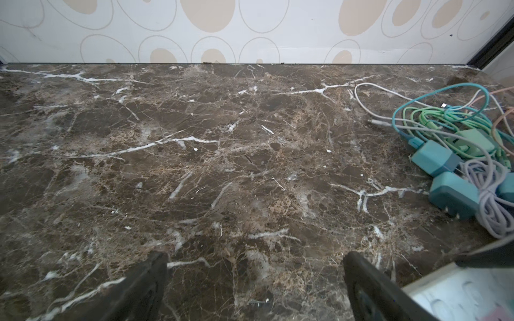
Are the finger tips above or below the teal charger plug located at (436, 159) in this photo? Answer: In the photo, the finger tips are below the teal charger plug located at (436, 159).
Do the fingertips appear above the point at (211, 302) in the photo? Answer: Yes.
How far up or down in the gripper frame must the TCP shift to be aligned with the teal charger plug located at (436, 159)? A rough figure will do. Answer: It's 30 mm down.
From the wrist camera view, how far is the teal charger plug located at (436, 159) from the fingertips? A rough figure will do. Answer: 322 mm away.
